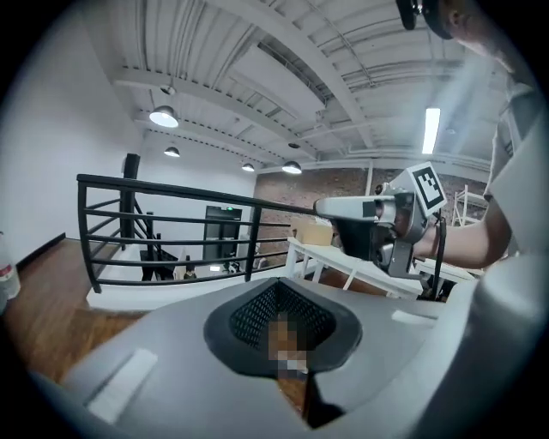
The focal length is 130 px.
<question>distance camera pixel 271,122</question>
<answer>110.4 inches</answer>
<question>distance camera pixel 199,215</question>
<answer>218.1 inches</answer>
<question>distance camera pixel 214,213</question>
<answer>245.2 inches</answer>
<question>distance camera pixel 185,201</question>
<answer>196.7 inches</answer>
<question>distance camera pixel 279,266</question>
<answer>64.7 inches</answer>
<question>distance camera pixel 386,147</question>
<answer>105.0 inches</answer>
